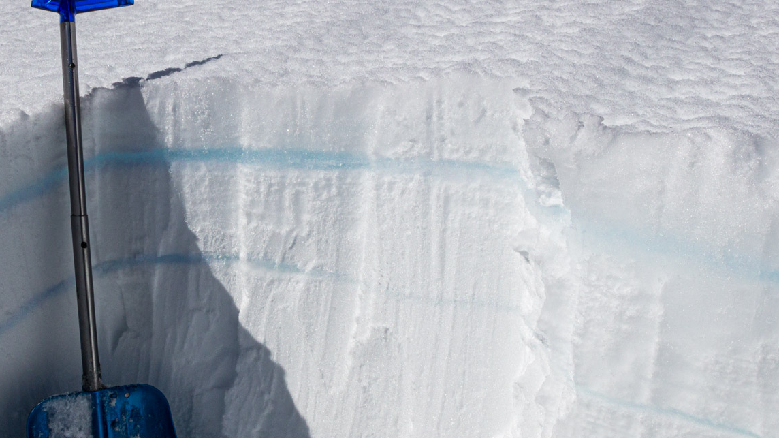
1. Give me a length estimate for the metal shovel shaft.
0.53 metres
